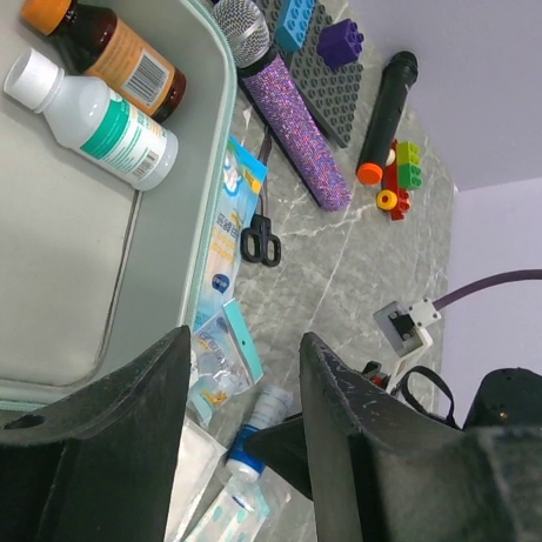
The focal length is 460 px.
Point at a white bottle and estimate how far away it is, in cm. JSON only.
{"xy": [93, 122], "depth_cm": 26.6}
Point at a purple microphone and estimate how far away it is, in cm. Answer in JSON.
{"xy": [262, 71], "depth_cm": 41.4}
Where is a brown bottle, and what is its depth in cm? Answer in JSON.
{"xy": [98, 46], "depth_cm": 27.3}
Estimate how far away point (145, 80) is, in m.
0.295
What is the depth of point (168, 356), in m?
0.117
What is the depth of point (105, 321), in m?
0.312
